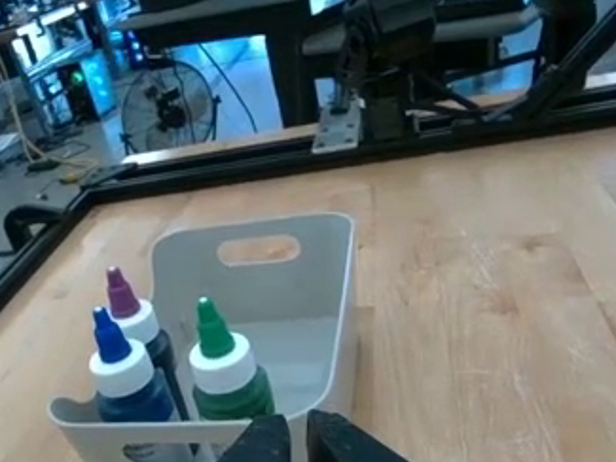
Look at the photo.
The green-tipped bottle at column 232, row 392, relative to the gripper: left side or right side?
Answer: The lateral correction needed for the green-tipped bottle at column 232, row 392 is to the left.
What forward advance puts the fingertips level with the green-tipped bottle at column 232, row 392 (m)?
Answer: Counting only the direction the gripper points, the green-tipped bottle at column 232, row 392 is ahead of the jaw tips by 0.142 meters.
